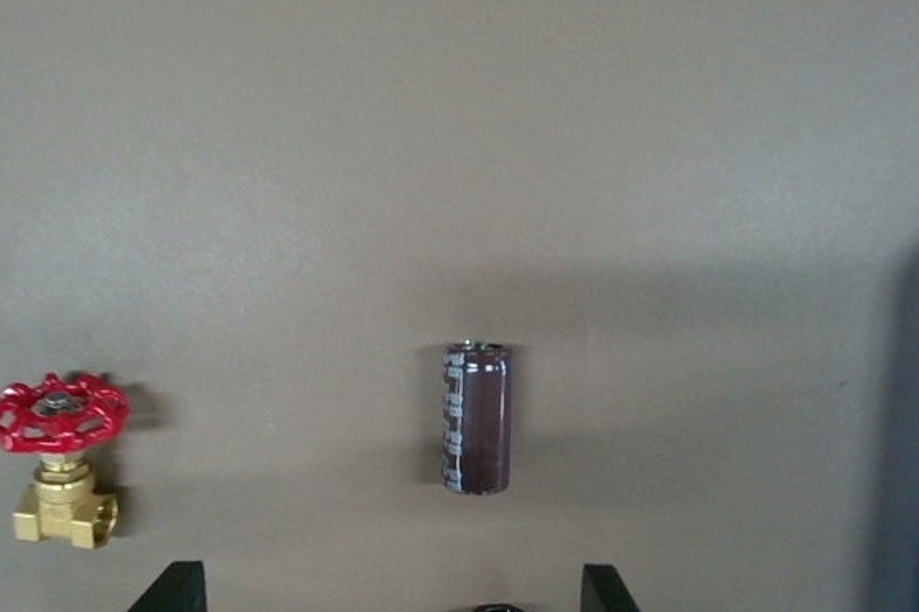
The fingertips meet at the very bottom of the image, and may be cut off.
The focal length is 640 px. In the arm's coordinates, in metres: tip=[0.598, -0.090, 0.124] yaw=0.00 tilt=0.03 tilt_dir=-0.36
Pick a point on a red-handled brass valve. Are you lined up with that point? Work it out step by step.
Red-handled brass valve: at (58, 476)
Where the gripper would land: (404, 464)
Offset right in the image ≈ -0.145 m
Offset up in the image ≈ 0.006 m
Image right, in the arm's axes = (cos(yaw), sin(yaw)) = (cos(0.00), sin(0.00)) = (1.000, 0.000)
Image up, in the arm's axes = (-sin(yaw), cos(yaw)) = (0.000, 1.000)
Move = offset right * image right + offset up * image up = -0.145 * (1.000, 0.000) + 0.006 * (0.000, 1.000) = (-0.145, 0.006) m
New position = tip + move = (0.598, -0.090) + (-0.145, 0.006) = (0.453, -0.084) m
Distance to move = sqrt((-0.145)^2 + 0.006^2) = 0.145 m
Lined up (within 0.02 m)? 0.145 >= 0.02, so no
